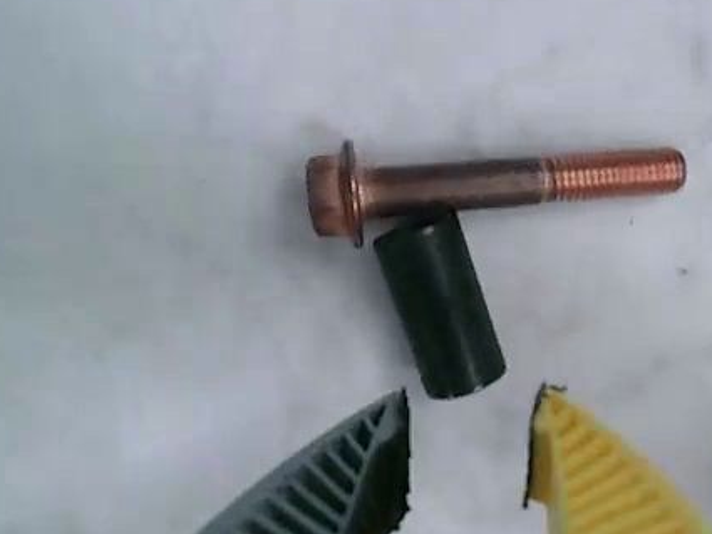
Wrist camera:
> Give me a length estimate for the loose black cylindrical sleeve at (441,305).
0.038 m
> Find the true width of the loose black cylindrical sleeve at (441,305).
0.017 m
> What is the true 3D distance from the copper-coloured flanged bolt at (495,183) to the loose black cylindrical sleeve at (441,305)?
0.026 m
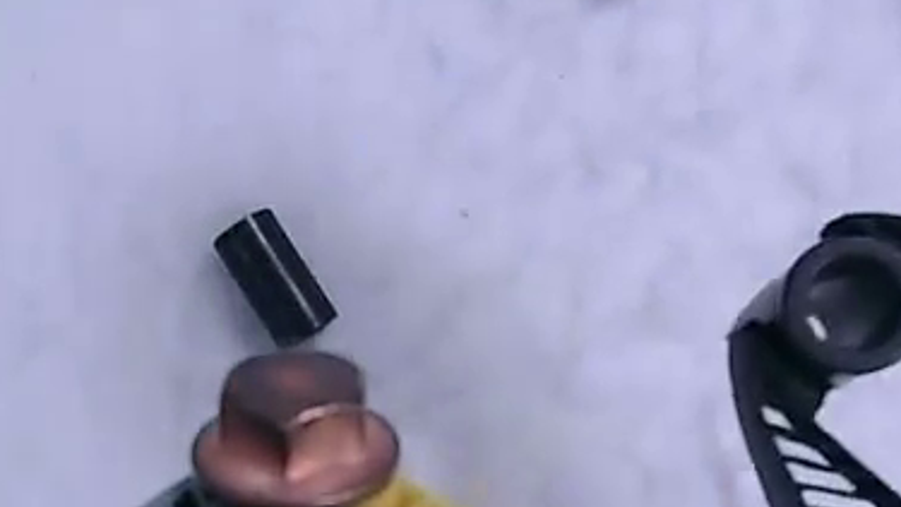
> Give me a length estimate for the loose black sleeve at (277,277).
0.035 m
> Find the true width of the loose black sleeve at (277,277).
0.017 m
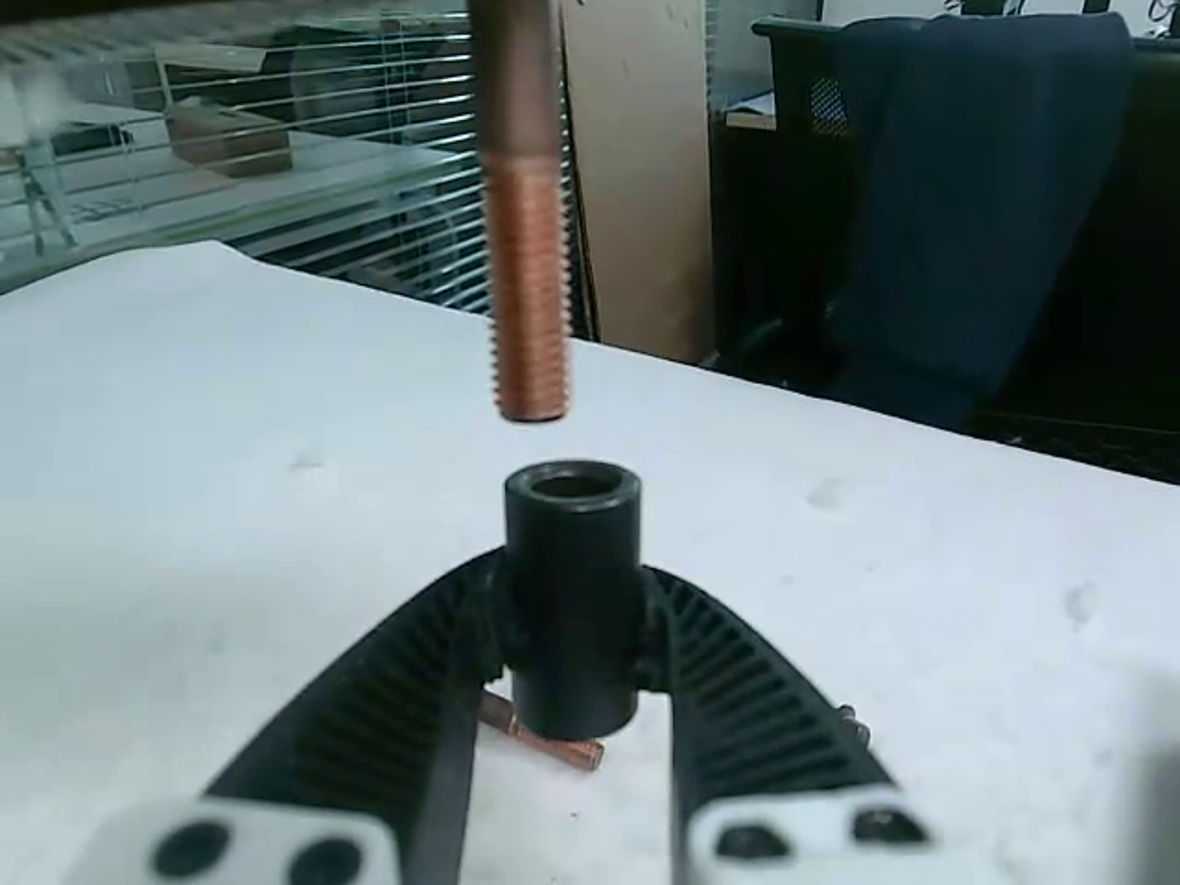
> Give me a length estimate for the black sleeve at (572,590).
0.042 m
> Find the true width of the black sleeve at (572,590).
0.020 m
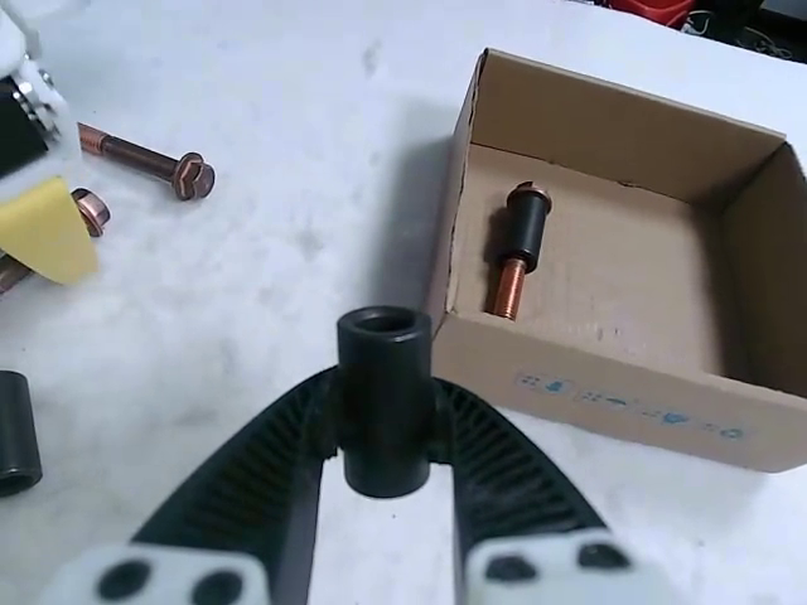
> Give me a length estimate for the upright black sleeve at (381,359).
0.041 m
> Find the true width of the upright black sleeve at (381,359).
0.022 m
